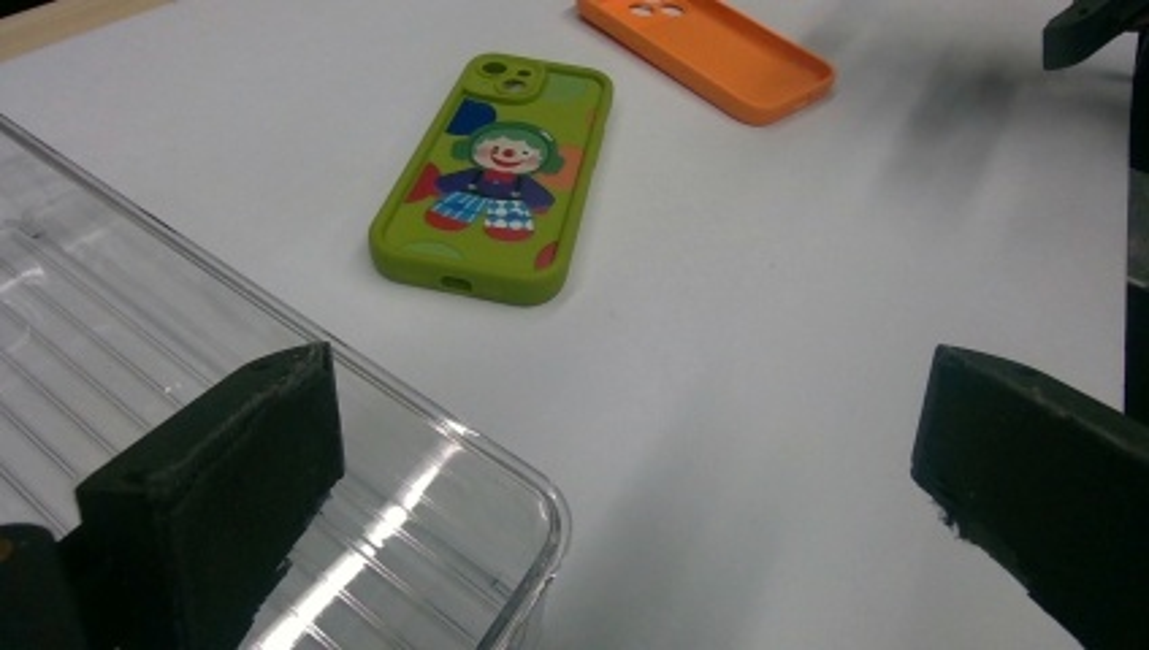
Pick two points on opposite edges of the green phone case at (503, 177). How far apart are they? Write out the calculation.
True size ≈ 7.4 cm
Edge pixels: (414, 154), (584, 199)
Size in pixels = sqrt((584 - 414)^2 + (199 - 154)^2) = 176 px
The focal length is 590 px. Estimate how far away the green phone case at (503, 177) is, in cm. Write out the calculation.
Distance = focal length * true size / size in pixels = 590 * 7.4 / 176 = 24.8 cm
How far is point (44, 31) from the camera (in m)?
0.340
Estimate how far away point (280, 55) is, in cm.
31.1
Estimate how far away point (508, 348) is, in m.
0.204
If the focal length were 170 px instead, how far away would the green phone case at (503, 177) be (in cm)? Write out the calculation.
Distance = focal length * true size / size in pixels = 170 * 7.4 / 176 = 7.1 cm
